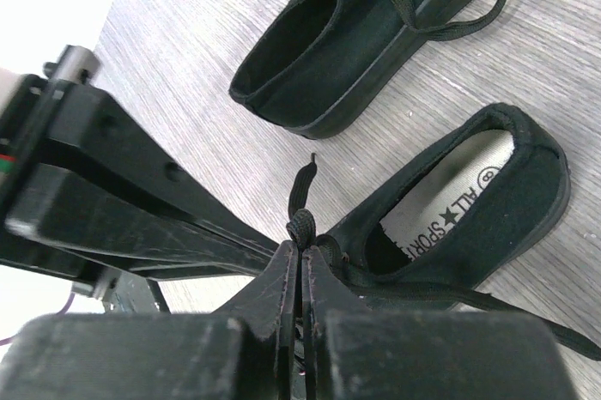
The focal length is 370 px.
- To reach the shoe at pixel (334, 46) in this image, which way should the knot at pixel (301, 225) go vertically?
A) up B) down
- A)
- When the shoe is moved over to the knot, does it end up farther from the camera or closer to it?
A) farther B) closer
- B)
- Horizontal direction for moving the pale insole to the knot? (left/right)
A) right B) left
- B)
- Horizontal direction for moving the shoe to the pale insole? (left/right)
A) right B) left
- A)
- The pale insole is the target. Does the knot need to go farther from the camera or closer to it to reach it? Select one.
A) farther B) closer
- A)
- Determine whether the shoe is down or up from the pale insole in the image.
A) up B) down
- A)
